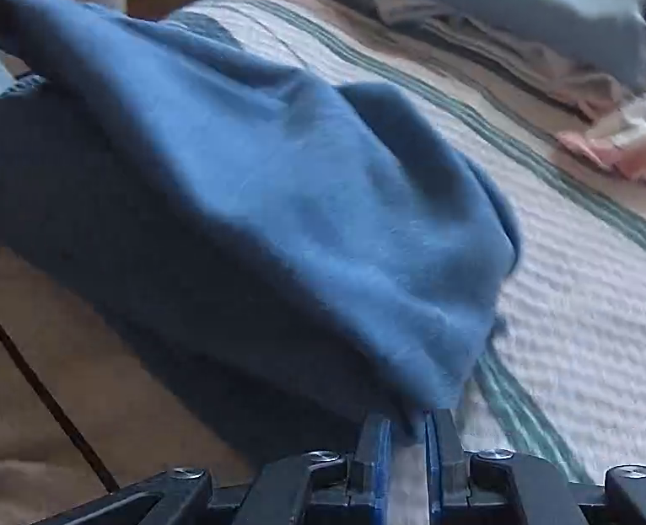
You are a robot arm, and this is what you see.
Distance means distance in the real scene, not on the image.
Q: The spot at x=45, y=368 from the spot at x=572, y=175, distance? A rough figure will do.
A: 0.29 m.
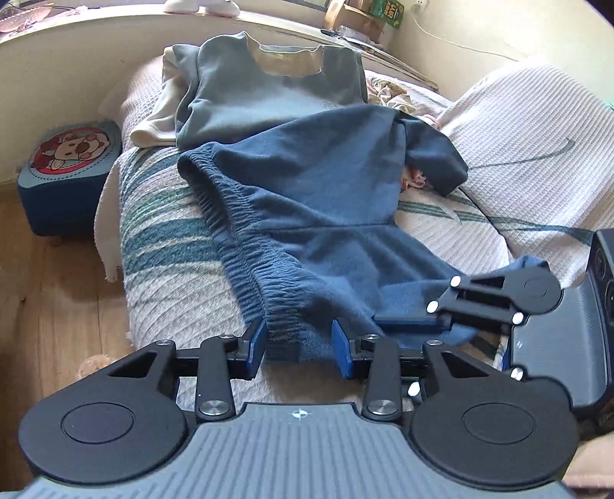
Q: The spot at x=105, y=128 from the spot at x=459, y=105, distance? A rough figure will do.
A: 0.85 m.
